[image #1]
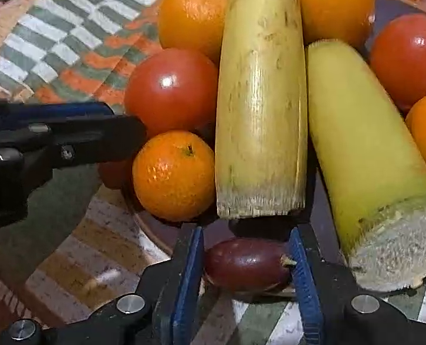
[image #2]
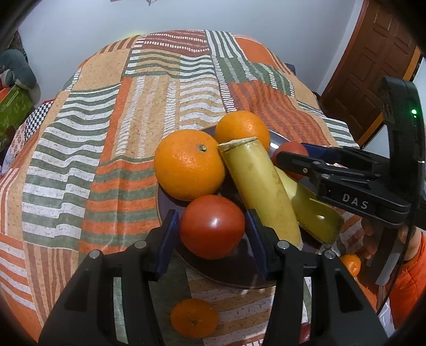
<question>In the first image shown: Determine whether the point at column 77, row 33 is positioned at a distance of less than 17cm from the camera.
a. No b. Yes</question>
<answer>a. No</answer>
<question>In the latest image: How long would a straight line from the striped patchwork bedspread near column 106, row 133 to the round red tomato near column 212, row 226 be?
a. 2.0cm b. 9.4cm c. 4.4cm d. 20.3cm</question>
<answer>d. 20.3cm</answer>
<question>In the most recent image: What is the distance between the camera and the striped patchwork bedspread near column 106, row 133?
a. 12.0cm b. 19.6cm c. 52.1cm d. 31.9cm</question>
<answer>b. 19.6cm</answer>
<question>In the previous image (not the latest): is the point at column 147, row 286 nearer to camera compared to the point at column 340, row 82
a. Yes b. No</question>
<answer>a. Yes</answer>
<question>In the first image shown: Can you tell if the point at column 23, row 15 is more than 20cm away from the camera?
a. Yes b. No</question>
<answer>a. Yes</answer>
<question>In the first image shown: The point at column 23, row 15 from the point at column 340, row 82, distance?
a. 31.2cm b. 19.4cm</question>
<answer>a. 31.2cm</answer>
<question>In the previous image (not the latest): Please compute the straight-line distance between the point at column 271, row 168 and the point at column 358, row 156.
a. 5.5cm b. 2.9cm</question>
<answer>b. 2.9cm</answer>
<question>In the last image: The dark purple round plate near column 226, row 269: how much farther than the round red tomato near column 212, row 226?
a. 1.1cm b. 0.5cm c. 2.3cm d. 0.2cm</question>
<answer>c. 2.3cm</answer>
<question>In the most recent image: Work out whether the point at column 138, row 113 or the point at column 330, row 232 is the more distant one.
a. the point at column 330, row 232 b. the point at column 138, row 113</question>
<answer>b. the point at column 138, row 113</answer>
